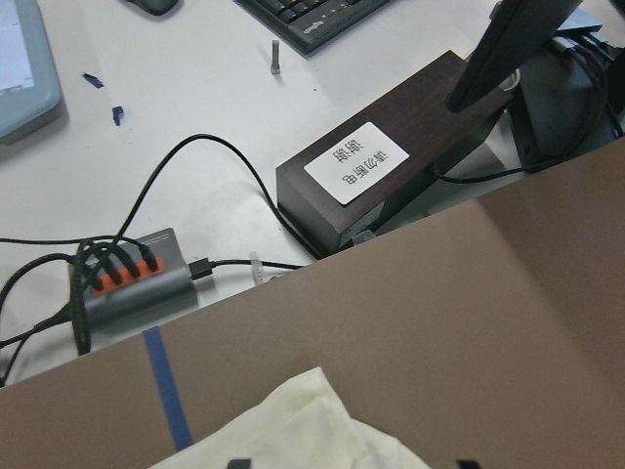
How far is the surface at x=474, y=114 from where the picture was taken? about 41.9 centimeters
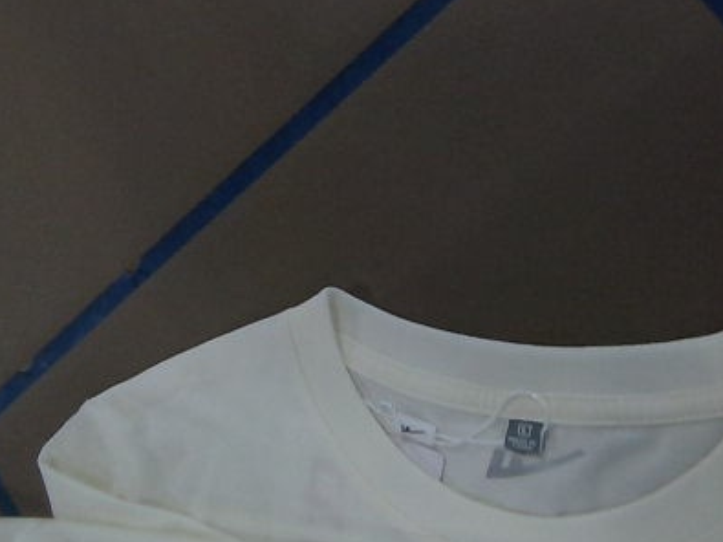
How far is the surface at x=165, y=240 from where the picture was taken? about 38.8 centimeters
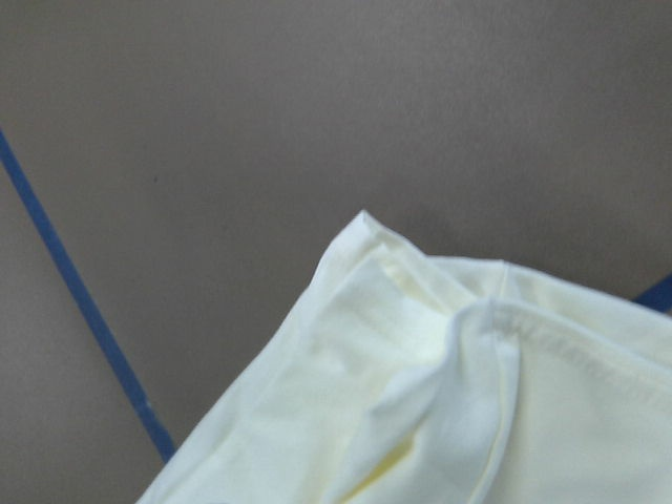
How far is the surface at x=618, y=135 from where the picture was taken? about 18.8 centimeters
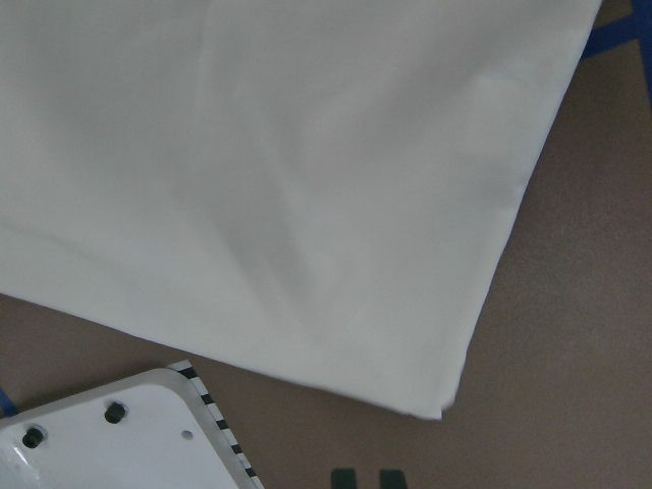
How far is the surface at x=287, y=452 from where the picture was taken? about 30.8 centimeters
